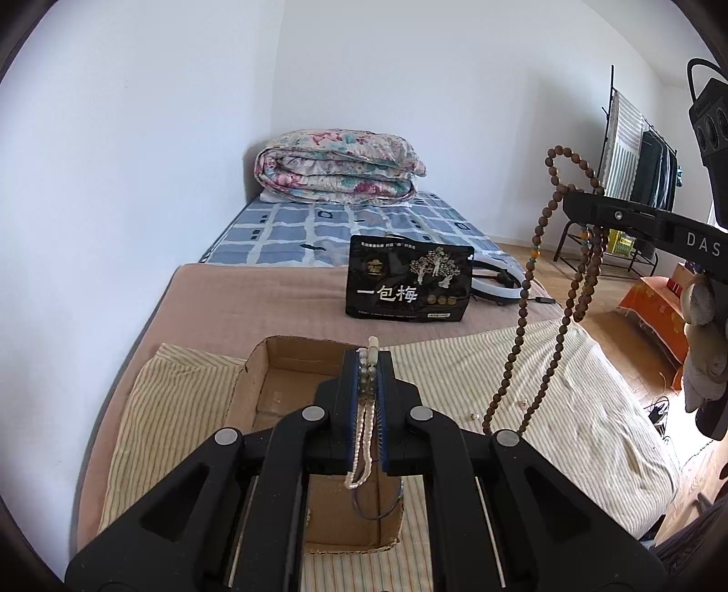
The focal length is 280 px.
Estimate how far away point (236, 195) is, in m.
0.962
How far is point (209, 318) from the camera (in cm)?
45.6
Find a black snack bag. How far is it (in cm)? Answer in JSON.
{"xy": [398, 278], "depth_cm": 50.3}
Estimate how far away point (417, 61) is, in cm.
123.6
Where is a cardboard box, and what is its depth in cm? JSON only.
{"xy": [281, 377], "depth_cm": 36.9}
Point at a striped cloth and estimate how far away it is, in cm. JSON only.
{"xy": [180, 395], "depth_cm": 30.7}
